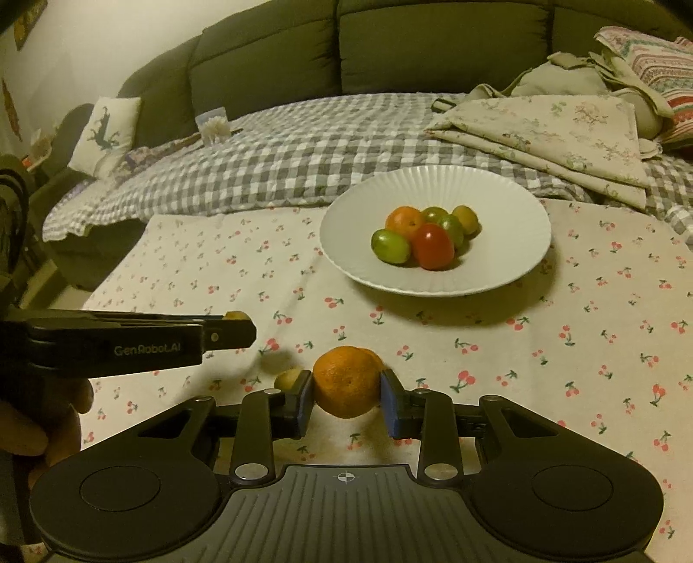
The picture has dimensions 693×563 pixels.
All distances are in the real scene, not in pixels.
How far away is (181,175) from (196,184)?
0.058 metres

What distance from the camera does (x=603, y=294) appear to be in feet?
0.693

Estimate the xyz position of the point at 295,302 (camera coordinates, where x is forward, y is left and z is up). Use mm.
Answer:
(288, 47, -3)

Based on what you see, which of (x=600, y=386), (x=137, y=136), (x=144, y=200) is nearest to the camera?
(x=600, y=386)

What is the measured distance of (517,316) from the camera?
0.226 m

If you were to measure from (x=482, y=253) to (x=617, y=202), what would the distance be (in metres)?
0.200

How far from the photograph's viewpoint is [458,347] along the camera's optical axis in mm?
221

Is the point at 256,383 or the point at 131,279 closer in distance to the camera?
the point at 256,383

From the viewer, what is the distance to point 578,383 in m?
0.173

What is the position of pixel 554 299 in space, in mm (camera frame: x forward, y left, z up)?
(228, -170, 0)

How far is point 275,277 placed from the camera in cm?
32.2

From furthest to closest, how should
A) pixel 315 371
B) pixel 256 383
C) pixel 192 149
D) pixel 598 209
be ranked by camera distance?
pixel 192 149, pixel 598 209, pixel 256 383, pixel 315 371

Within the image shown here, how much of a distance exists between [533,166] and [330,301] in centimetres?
28.3

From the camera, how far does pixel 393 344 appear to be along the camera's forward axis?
0.237 m

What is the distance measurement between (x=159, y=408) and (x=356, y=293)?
0.203 m

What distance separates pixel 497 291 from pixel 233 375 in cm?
22.7

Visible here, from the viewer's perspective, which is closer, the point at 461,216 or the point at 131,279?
the point at 461,216

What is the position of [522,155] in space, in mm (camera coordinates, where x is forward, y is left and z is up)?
(315, -207, 171)

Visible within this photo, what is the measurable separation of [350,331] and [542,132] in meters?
0.388

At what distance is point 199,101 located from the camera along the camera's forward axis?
0.904m

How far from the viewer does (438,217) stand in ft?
0.955

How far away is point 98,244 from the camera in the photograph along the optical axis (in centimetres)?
68.9

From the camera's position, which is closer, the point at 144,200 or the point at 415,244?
the point at 415,244
